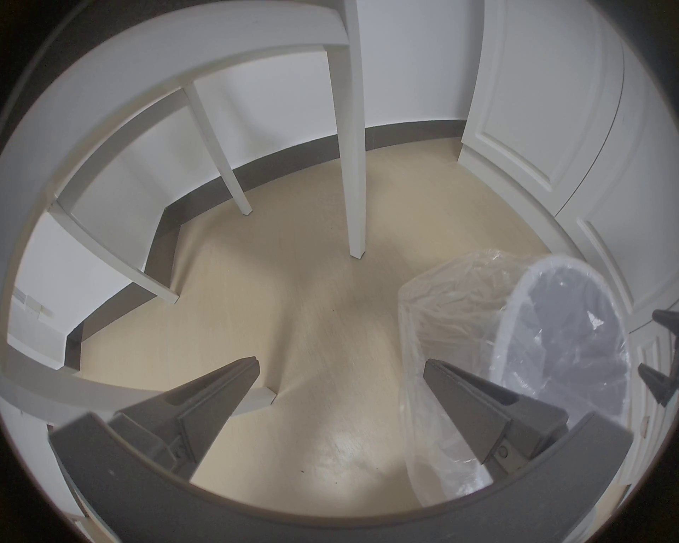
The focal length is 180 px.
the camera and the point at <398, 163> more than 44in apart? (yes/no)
No
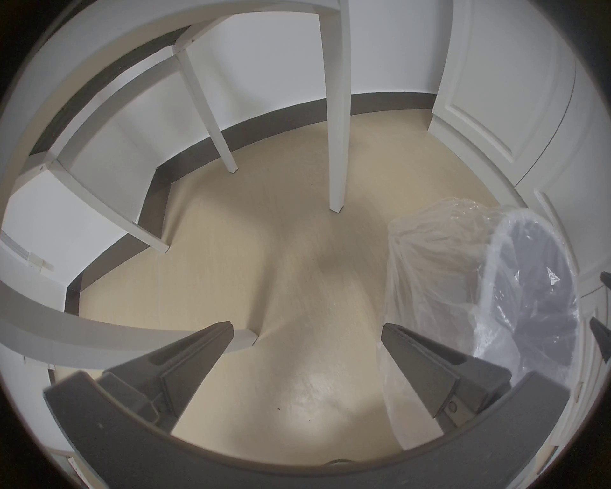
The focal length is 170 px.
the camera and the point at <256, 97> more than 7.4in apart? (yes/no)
Yes
